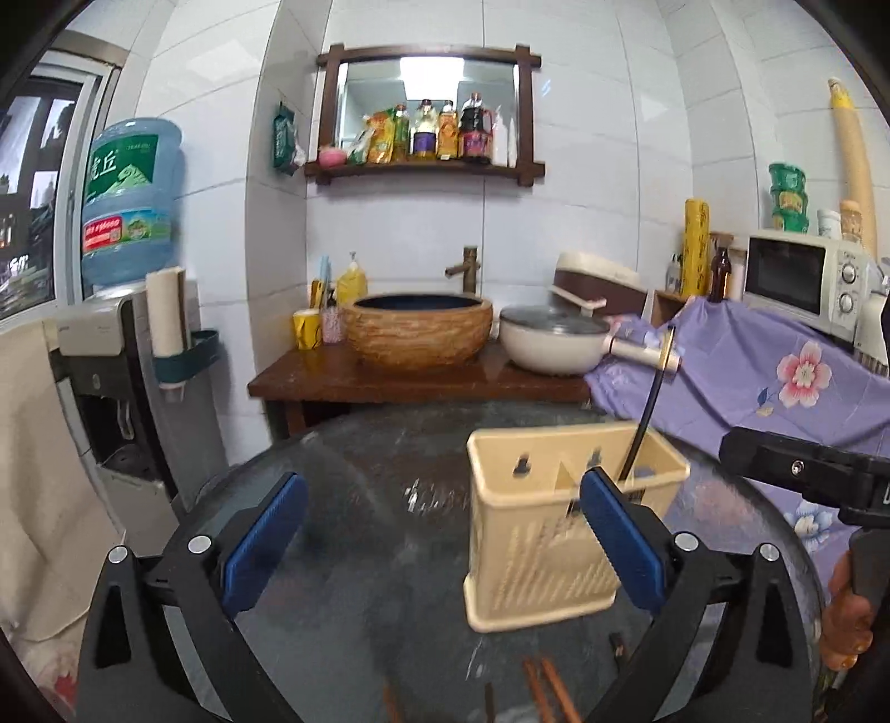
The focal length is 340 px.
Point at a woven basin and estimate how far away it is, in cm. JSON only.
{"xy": [394, 330], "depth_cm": 71.3}
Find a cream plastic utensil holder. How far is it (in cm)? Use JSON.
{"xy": [539, 565], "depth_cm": 19.1}
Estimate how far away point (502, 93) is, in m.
0.878
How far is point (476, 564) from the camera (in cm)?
21.1
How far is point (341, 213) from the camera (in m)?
1.011
